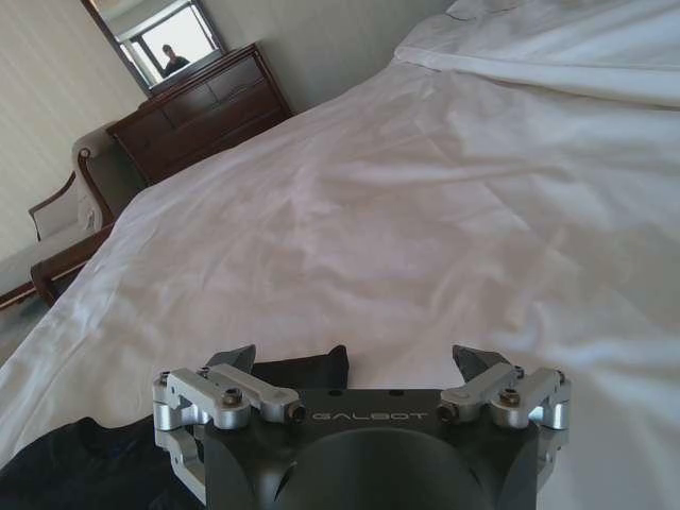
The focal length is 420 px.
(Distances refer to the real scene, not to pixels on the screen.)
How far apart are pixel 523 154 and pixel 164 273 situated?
61.8 cm

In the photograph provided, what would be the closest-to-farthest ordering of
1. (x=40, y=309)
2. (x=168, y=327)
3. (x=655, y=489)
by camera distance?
(x=655, y=489)
(x=168, y=327)
(x=40, y=309)

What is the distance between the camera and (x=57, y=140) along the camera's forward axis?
10.697ft

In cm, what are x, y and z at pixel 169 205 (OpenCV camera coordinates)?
(-45.7, -14.7, 114.8)

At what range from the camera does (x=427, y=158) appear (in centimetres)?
63.7

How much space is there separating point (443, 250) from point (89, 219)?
3.124 metres

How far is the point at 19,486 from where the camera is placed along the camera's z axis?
0.419m

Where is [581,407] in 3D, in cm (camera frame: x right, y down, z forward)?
(14.6, 8.8, 24.3)

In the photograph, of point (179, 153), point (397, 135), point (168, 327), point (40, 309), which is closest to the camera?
point (168, 327)

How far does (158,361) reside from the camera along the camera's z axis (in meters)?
0.520

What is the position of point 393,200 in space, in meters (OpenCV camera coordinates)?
(0.083, -0.082, 0.585)

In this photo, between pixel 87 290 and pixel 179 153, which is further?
pixel 179 153

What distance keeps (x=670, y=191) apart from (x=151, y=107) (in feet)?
9.872

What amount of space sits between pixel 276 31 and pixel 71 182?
2033mm

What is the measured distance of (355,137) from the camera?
832 mm

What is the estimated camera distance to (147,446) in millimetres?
401

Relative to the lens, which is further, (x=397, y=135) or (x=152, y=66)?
(x=152, y=66)

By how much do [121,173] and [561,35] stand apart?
3.114 m

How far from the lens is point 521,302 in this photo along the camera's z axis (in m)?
0.335

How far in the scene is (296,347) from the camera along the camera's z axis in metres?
0.440

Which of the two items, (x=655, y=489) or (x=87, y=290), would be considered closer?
(x=655, y=489)

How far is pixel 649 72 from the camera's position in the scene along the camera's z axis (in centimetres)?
44.5

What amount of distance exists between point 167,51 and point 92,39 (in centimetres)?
51.5
